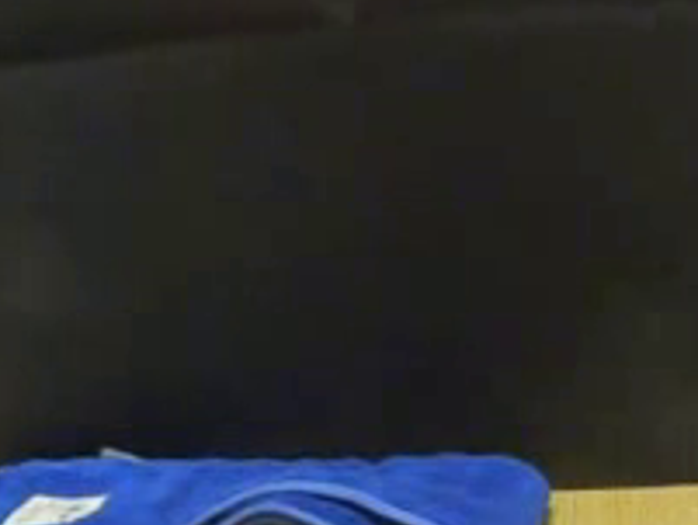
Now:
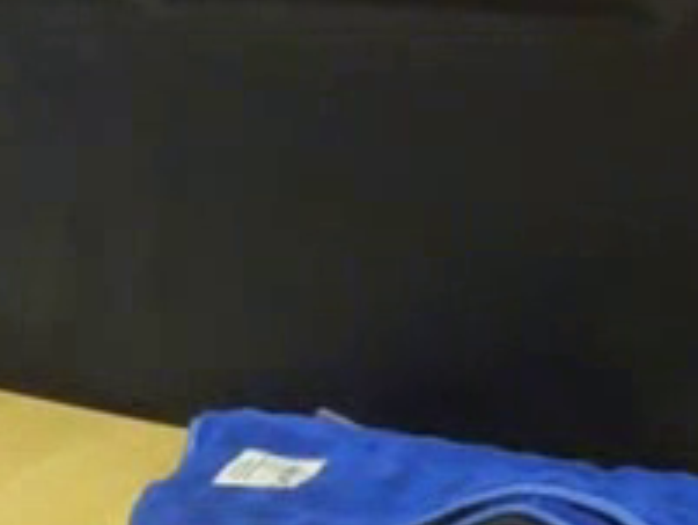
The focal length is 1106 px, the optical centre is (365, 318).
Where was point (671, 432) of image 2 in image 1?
[437, 418]
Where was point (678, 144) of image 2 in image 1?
[368, 138]
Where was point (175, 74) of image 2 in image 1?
out of view
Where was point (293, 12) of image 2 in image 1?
[2, 73]
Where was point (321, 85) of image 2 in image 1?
[38, 138]
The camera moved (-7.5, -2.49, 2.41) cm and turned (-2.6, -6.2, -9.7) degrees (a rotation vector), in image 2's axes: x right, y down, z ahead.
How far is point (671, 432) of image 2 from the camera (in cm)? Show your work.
Match in image 1: (437, 418)
Lens distortion: too large to triangulate
Depth by eye ≈ 57.9 cm
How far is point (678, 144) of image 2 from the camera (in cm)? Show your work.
Match in image 1: (368, 138)
Lens distortion: too large to triangulate
Depth by eye ≈ 53.2 cm
